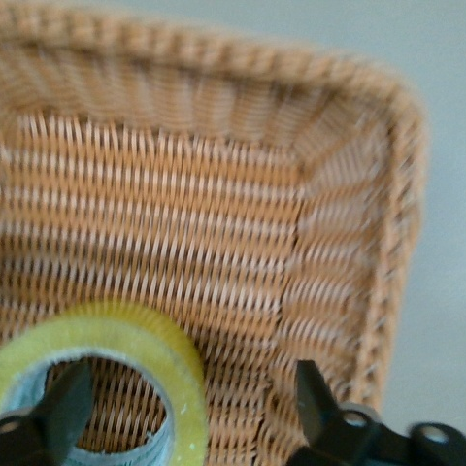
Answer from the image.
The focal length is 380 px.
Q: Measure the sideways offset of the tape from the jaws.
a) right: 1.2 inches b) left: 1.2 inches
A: b)
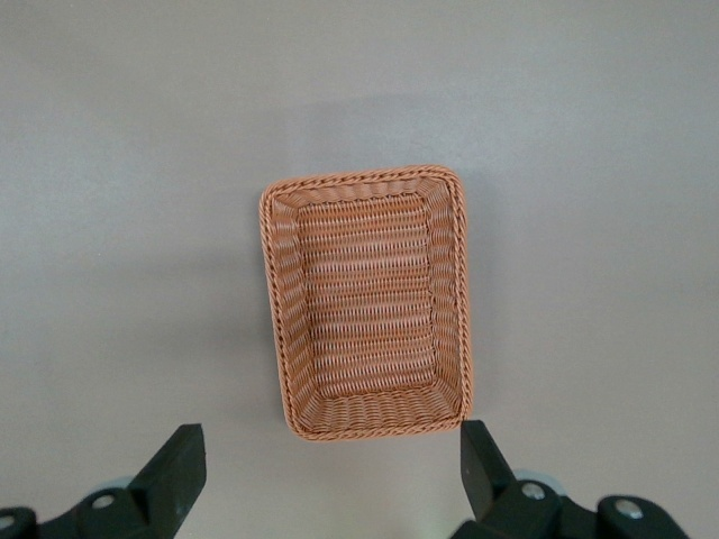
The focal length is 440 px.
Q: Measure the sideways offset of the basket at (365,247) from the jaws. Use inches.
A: right: 0.8 inches
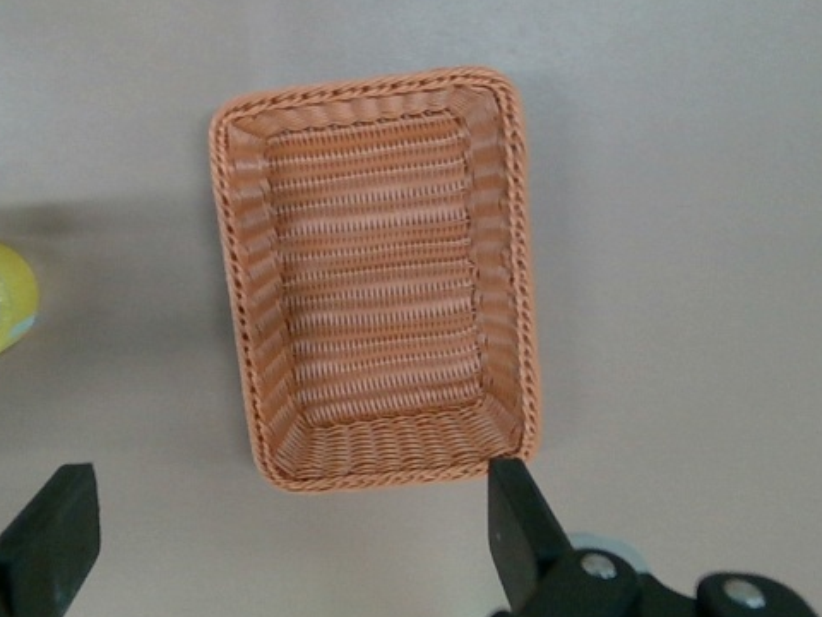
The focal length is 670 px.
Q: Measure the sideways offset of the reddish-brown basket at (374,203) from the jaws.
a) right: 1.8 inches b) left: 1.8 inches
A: a)
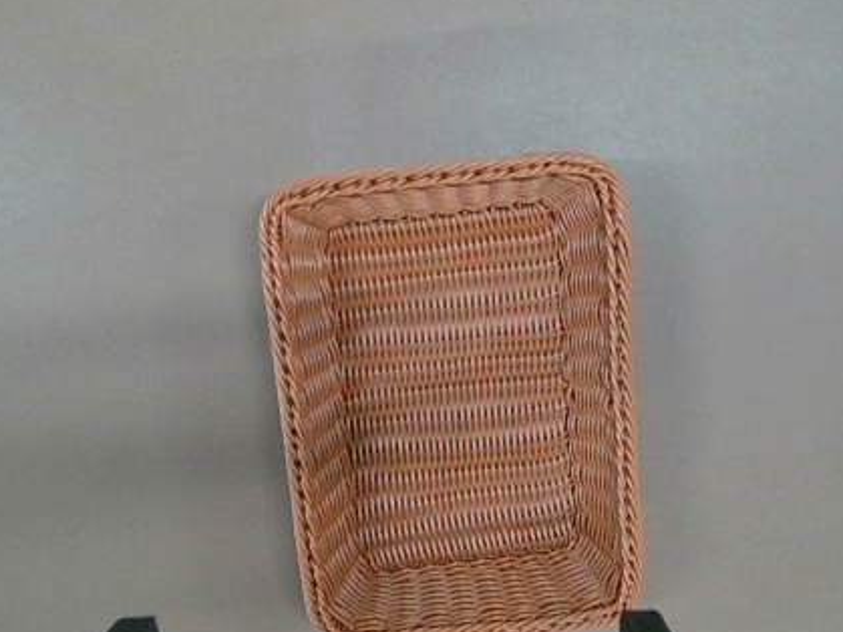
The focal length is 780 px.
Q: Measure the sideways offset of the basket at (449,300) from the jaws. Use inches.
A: right: 0.8 inches
